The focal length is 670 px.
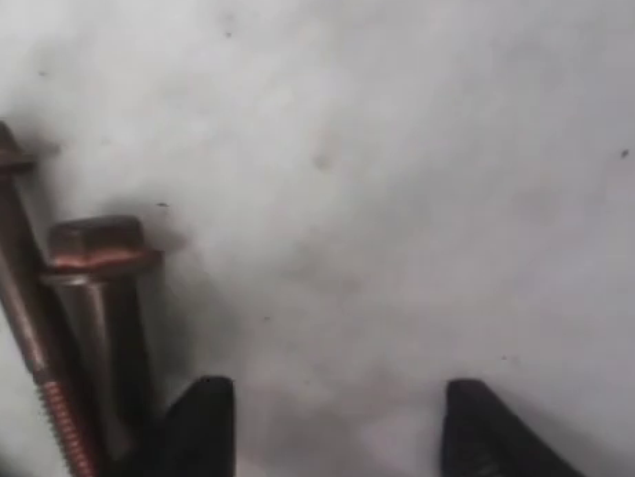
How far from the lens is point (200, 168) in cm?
12.4

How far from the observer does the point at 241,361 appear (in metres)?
0.127

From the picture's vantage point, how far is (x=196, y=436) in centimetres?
9.4

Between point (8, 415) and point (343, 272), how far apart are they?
7.3 centimetres

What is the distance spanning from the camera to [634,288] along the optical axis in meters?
0.112

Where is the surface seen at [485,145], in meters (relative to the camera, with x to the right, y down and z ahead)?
(0.029, -0.016, 0.115)

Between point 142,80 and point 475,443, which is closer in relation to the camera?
point 475,443

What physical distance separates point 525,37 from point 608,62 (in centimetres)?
1.4

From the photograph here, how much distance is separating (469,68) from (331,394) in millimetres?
63

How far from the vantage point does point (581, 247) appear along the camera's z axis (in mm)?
113

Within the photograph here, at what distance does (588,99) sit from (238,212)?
63 mm

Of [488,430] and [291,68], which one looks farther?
[291,68]

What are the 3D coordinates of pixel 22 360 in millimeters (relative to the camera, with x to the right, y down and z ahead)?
(-54, 22, 126)

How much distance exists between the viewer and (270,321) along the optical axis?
0.409ft

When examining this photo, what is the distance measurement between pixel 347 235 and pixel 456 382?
3.2 cm

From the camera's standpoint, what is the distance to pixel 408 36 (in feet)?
0.379

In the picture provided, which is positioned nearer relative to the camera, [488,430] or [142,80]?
[488,430]

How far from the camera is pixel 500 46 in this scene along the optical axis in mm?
113

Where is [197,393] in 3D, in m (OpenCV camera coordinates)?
(-0.019, 0.024, 0.107)

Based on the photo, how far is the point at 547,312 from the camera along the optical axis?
115mm

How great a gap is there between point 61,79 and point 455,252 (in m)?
0.079
